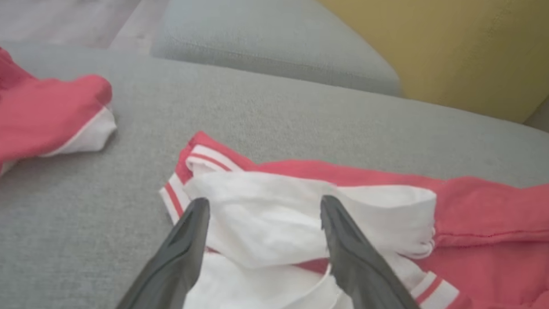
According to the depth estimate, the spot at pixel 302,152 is 242 mm from the camera.
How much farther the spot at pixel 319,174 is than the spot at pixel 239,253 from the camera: 68 mm.
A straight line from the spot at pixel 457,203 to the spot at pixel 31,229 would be 274 mm long.
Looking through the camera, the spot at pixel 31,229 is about 136 mm away.
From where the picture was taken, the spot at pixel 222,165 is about 170 mm away.
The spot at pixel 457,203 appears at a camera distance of 212 mm.
